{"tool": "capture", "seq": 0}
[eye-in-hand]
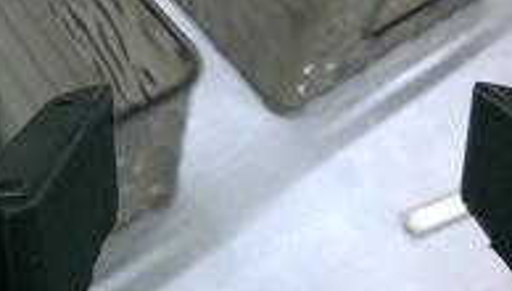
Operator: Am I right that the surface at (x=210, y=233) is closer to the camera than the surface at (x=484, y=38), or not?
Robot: yep
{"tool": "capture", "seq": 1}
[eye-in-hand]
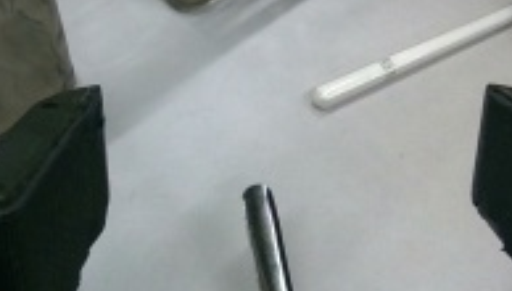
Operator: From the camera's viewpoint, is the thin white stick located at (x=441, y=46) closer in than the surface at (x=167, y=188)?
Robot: nope
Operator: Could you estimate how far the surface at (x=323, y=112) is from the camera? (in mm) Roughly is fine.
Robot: 217
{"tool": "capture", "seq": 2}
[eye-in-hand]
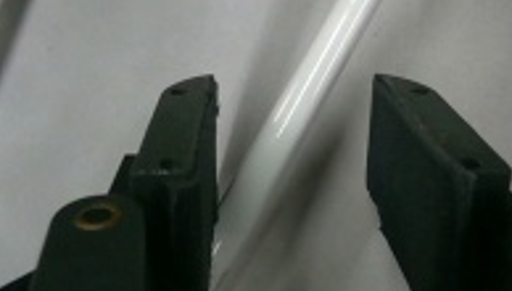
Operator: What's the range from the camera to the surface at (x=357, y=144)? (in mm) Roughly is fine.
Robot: 117
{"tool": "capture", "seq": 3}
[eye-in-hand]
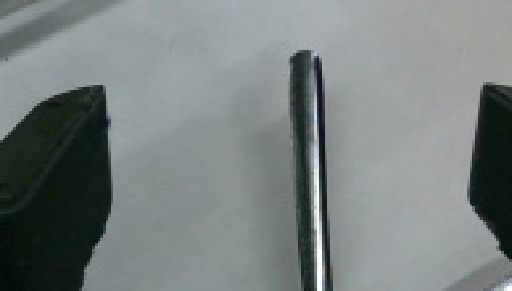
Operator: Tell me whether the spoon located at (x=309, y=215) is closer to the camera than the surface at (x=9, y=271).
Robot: nope
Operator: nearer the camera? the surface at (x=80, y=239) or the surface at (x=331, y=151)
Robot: surface at (x=80, y=239)
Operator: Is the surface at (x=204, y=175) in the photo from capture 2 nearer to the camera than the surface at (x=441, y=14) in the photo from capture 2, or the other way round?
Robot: surface at (x=204, y=175) in the photo from capture 2
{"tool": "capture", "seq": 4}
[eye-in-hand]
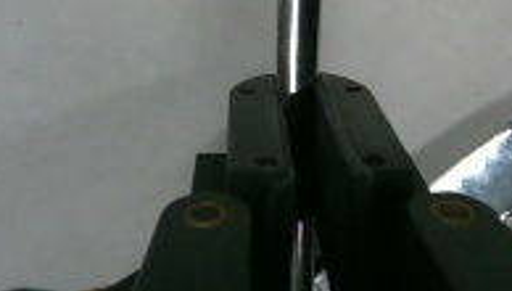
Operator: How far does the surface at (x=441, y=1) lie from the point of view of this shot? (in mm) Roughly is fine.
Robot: 122
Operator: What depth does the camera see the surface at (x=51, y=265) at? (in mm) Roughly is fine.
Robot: 107
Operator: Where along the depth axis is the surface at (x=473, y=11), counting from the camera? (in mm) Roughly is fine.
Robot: 123
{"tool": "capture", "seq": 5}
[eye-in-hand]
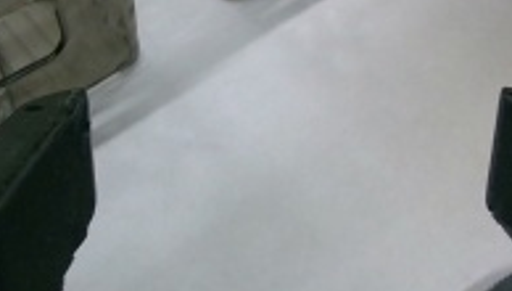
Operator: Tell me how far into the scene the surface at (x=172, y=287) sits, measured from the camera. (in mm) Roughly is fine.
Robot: 199
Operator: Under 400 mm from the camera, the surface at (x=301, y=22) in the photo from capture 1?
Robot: yep
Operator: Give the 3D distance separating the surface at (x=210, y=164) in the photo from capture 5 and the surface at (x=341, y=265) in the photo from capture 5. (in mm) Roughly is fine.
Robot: 61
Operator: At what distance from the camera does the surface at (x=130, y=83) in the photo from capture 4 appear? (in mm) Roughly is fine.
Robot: 110
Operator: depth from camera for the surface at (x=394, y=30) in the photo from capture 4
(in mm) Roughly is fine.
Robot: 120
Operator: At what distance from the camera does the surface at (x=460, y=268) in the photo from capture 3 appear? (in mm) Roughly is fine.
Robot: 169
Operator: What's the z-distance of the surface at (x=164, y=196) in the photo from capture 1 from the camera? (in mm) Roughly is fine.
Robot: 194
